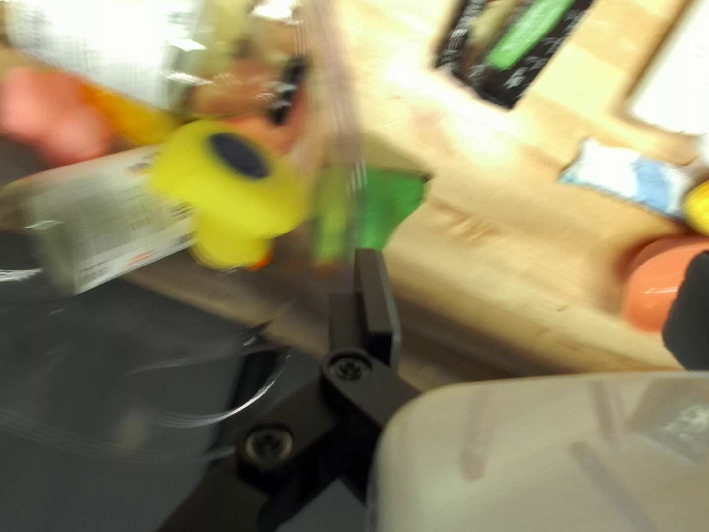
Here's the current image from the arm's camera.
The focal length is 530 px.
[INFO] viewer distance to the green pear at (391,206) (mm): 386
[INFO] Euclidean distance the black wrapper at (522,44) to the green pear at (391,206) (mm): 133
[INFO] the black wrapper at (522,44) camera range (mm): 347
